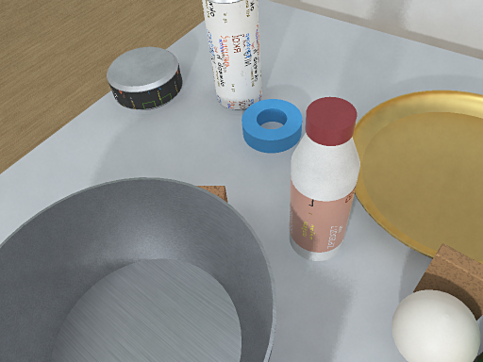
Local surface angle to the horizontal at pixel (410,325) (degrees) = 50
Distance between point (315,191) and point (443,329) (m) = 0.114
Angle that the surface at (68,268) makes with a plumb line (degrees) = 23
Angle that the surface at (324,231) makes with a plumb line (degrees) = 0
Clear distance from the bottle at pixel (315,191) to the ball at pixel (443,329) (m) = 0.064
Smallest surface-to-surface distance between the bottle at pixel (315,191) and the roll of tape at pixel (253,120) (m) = 0.083
